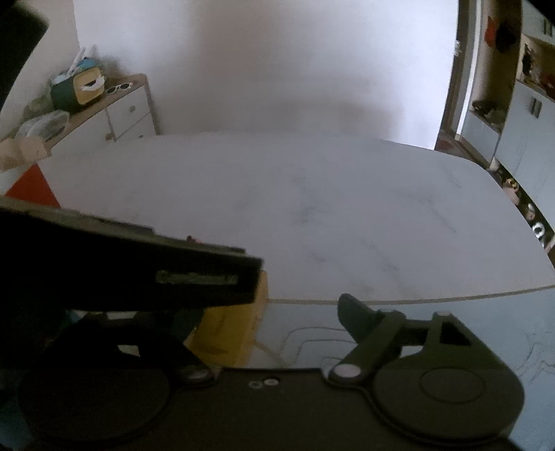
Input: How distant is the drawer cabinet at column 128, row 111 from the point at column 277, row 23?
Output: 25.4 in.
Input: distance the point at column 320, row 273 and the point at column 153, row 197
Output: 8.4 in.
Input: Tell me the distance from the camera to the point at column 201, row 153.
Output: 13.9 in.
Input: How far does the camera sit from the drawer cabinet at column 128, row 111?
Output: 31.3 in.
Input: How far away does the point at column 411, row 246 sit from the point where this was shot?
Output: 8.6 in.
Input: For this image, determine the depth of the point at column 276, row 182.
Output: 11.5 in.
